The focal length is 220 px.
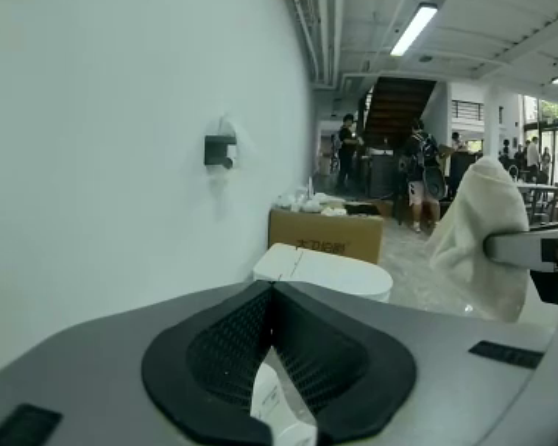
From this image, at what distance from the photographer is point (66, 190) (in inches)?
12.04

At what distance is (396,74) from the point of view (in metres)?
3.35

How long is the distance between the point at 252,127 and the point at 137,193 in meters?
0.83

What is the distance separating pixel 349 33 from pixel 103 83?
11.907 ft

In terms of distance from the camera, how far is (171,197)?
602 millimetres

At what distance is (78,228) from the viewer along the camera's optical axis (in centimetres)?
34.4

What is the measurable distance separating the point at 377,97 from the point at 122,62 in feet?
17.46

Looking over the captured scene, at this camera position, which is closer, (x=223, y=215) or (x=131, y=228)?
(x=131, y=228)

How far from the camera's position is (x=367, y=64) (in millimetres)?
3302

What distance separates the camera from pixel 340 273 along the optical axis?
1.20 m

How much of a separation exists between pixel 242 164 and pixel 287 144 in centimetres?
146.1

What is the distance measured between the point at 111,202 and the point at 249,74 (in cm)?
95.3

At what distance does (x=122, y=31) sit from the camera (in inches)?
11.72

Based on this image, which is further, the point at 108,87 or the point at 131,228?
the point at 131,228

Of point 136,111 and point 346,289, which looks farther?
point 346,289

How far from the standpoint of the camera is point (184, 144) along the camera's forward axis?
2.017 feet

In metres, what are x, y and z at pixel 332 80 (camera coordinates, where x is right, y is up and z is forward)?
(1.115, 2.829, 3.803)

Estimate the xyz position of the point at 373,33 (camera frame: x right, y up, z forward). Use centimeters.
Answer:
(146.9, 272.7, 238.3)

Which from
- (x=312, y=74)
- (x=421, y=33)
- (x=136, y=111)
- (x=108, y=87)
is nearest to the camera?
(x=108, y=87)

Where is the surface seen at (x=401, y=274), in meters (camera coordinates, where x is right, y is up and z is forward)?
(1.207, -0.554, 2.127)

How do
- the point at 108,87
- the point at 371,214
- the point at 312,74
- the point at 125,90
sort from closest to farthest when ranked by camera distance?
the point at 108,87
the point at 125,90
the point at 371,214
the point at 312,74

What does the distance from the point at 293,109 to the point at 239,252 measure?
5.928ft

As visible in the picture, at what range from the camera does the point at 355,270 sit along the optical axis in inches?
48.62
